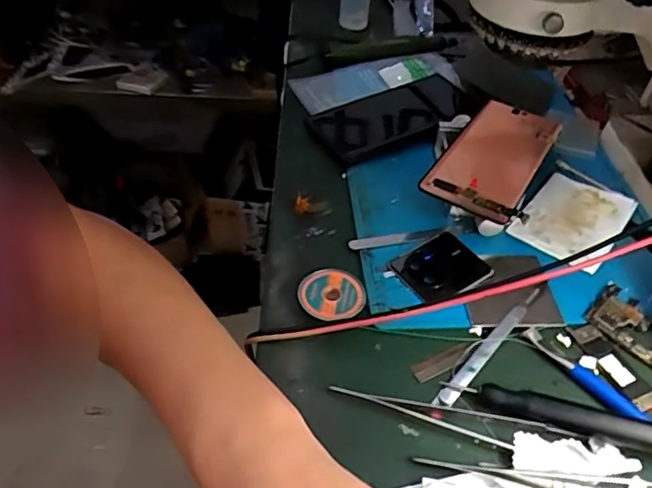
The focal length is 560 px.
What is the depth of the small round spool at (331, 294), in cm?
38.2
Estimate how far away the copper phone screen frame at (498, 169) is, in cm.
46.8
